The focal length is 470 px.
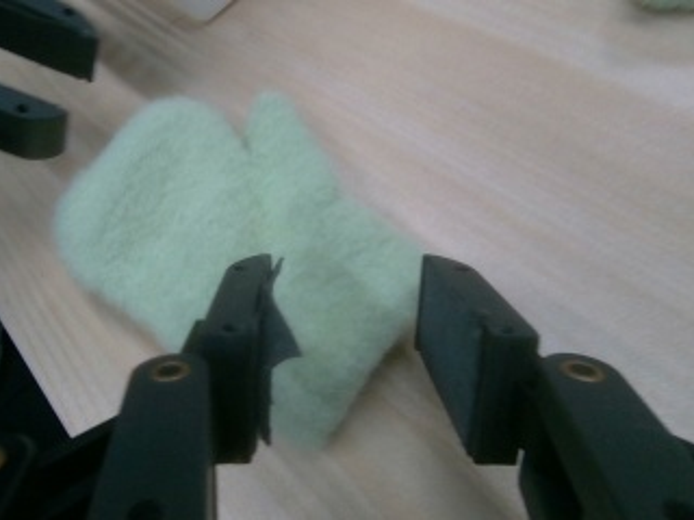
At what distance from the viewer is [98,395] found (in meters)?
0.14

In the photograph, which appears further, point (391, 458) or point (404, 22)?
point (404, 22)

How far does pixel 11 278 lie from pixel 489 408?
173mm

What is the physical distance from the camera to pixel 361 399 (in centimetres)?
12.4

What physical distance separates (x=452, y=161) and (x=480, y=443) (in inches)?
3.77

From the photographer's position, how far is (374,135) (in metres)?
0.16

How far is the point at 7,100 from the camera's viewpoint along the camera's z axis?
0.12 meters

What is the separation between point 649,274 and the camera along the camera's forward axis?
0.12 meters

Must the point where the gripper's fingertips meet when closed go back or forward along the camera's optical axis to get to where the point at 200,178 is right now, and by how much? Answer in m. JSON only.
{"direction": "forward", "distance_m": 0.027}

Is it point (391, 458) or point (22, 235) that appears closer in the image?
point (391, 458)

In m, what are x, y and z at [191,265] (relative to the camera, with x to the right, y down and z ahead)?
(-0.041, 0.001, 0.121)

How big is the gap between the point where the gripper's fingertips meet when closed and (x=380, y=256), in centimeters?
1.5

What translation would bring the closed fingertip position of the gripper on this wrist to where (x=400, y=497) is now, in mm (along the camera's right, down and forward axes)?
(14, 50, 0)

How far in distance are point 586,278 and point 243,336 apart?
0.315 ft

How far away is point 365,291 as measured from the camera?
0.321 feet

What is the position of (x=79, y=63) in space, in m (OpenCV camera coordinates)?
(-0.092, -0.068, 0.153)

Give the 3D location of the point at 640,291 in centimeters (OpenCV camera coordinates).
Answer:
(7.2, 0.8, 12.3)

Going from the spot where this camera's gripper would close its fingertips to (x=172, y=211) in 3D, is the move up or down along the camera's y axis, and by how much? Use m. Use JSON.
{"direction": "up", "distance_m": 0.021}

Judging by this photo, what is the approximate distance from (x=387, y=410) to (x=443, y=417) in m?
0.01

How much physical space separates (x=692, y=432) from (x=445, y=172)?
0.09 metres

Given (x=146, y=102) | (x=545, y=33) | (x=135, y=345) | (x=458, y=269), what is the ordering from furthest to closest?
(x=146, y=102), (x=545, y=33), (x=135, y=345), (x=458, y=269)

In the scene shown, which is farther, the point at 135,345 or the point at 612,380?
the point at 135,345

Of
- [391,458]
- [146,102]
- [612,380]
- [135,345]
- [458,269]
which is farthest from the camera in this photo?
[146,102]

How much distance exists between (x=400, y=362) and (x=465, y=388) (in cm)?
4.9

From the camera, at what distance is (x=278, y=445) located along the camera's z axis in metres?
0.12

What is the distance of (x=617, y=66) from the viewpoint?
0.15m

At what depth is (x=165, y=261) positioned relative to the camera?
0.13 m
